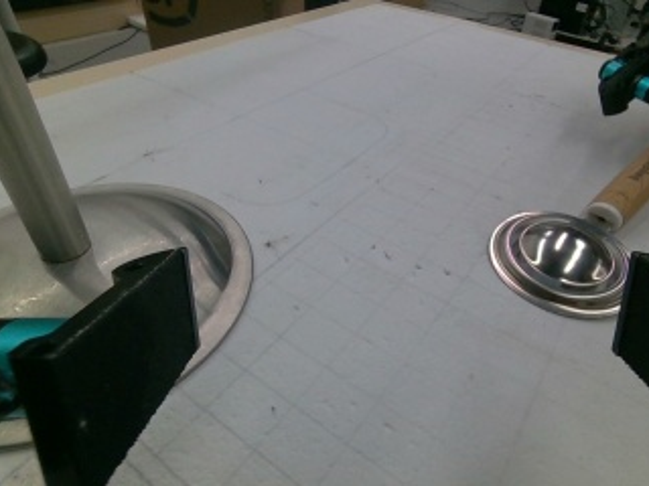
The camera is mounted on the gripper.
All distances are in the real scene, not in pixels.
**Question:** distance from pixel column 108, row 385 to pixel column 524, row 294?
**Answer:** approx. 18.4 centimeters

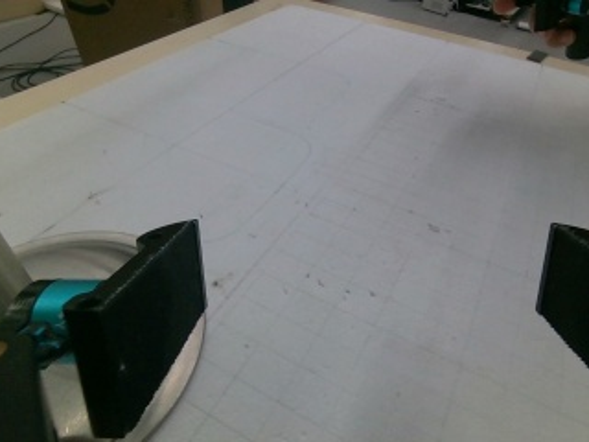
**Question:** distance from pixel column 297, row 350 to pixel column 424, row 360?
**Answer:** approx. 6.4 centimeters

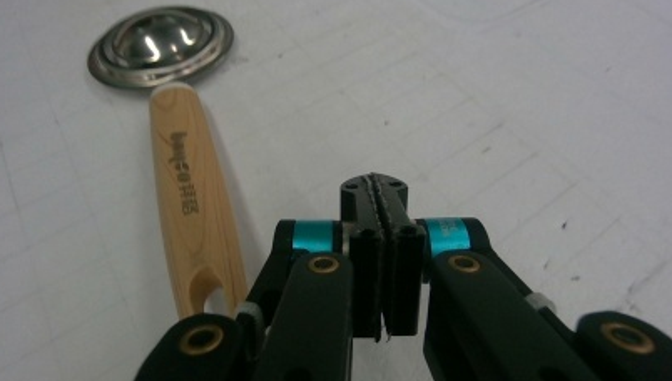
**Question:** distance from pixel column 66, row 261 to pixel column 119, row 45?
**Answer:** approx. 11.4 centimeters

